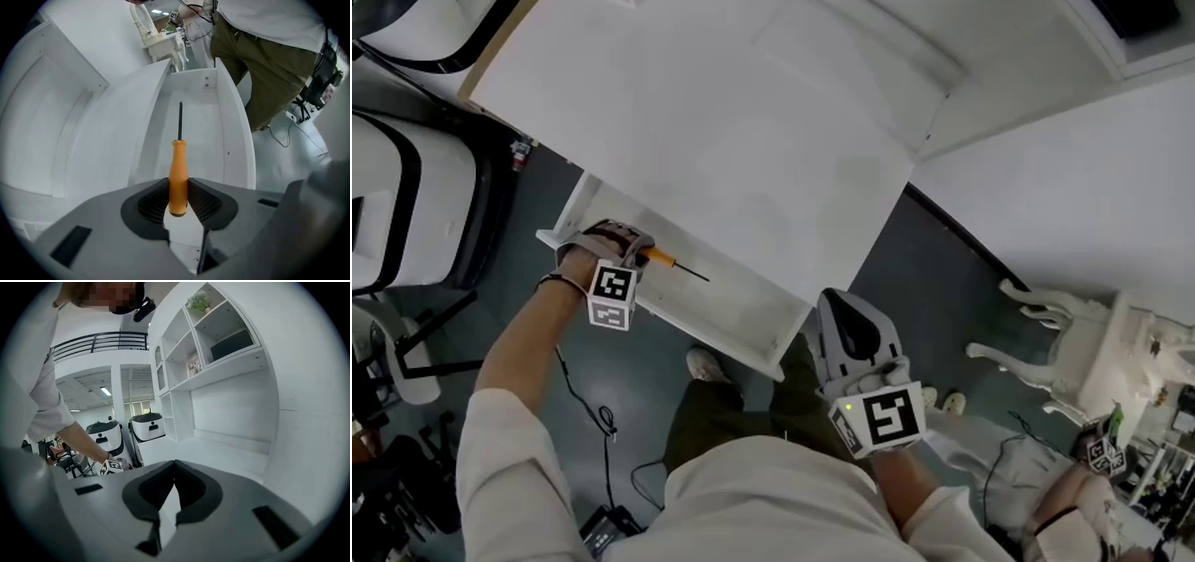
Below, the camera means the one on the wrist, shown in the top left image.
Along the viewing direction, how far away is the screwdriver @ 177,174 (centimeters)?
10 centimeters
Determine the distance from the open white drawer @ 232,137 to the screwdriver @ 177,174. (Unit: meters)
0.13 meters
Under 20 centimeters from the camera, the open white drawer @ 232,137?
yes
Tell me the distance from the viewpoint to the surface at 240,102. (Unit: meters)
0.12 meters
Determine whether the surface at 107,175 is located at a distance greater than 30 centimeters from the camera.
no
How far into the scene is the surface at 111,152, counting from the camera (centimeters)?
13 centimeters
